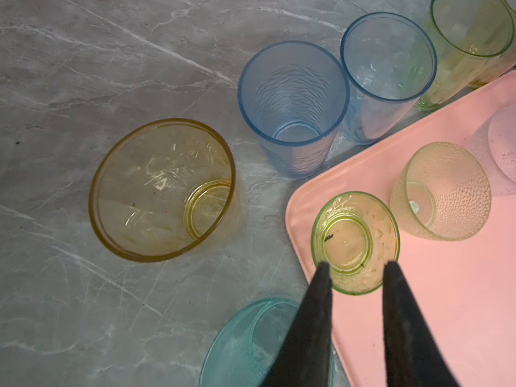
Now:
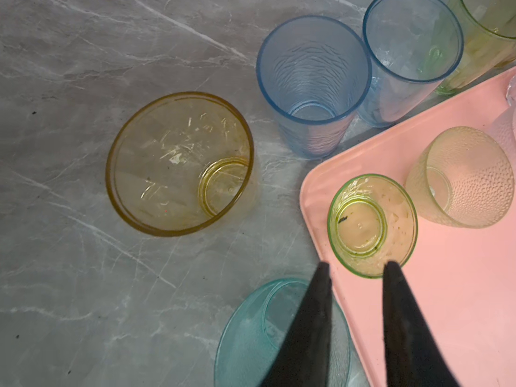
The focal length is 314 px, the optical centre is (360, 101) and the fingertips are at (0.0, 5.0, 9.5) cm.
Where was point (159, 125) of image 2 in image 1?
[144, 151]
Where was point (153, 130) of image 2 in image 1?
[138, 156]
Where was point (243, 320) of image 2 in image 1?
[228, 342]
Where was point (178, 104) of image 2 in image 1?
[161, 131]
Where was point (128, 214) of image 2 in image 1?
[110, 241]
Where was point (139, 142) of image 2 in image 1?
[123, 169]
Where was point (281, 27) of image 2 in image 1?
[262, 53]
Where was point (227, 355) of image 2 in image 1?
[210, 379]
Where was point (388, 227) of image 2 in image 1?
[373, 243]
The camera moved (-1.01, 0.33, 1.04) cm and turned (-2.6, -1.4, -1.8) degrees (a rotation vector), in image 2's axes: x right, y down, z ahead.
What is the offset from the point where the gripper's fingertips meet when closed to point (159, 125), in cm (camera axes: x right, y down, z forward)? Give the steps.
Same point in image 1: (144, 151)
Lens distortion: small
Corrected for the turn = (144, 151) rotated by (2.6, 1.4, 1.8) degrees = (155, 129)
Shift in x = 155 - 159 = -4 px, too small to triangulate
Estimated depth ≈ 21.3 cm
Right of the camera = (x - centre x) · depth / focal length = (159 - 360) · 21.3 / 314 = -13.6 cm
Down from the camera = (y - centre y) · depth / focal length = (125 - 101) · 21.3 / 314 = 1.6 cm
Offset = (right, down, depth) - fingertips = (-13.6, 1.6, 21.3) - (0.0, 5.0, 9.5) = (-13.6, -3.4, 11.8) cm
Between the fingers? no
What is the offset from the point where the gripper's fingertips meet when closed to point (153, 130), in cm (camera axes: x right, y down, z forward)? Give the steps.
Same point in image 1: (138, 156)
Lens distortion: small
Corrected for the turn = (138, 156) rotated by (2.6, 1.4, 1.8) degrees = (149, 134)
Shift in x = 149 - 153 = -4 px, too small to triangulate
Estimated depth ≈ 21.1 cm
Right of the camera = (x - centre x) · depth / focal length = (153 - 360) · 21.1 / 314 = -13.9 cm
Down from the camera = (y - centre y) · depth / focal length = (130 - 101) · 21.1 / 314 = 1.9 cm
Offset = (right, down, depth) - fingertips = (-13.9, 1.9, 21.1) - (0.0, 5.0, 9.5) = (-13.9, -3.1, 11.6) cm
Between the fingers? no
